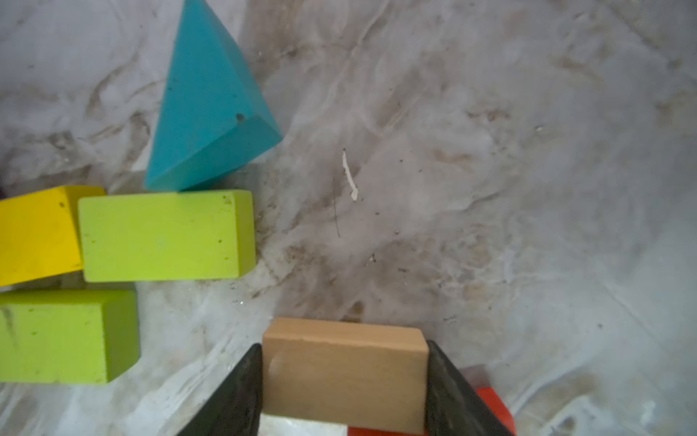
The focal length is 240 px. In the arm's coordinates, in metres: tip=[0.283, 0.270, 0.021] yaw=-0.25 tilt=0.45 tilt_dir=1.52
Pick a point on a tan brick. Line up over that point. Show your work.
Tan brick: pixel (344, 378)
Where the gripper would land: (345, 356)
Error right in the image ≈ 0.001 m
Error up in the image ≈ -0.002 m
Image right, in the arm's axes = (cos(yaw), sin(yaw)) = (cos(-0.25), sin(-0.25)) = (0.969, -0.247)
Image up, in the arm's axes = (-sin(yaw), cos(yaw)) = (0.247, 0.969)
Move = error right · image right + error up · image up = 0.001 · (0.969, -0.247) + (-0.002) · (0.247, 0.969) = (0.000, -0.002) m
Goal = tip + move = (0.283, 0.270) + (0.000, -0.002) = (0.283, 0.268) m
Length of the move = √(0.000² + (-0.002)²) = 0.002 m
Lined up to begin with (within 0.02 m)? 0.002 < 0.02, so yes
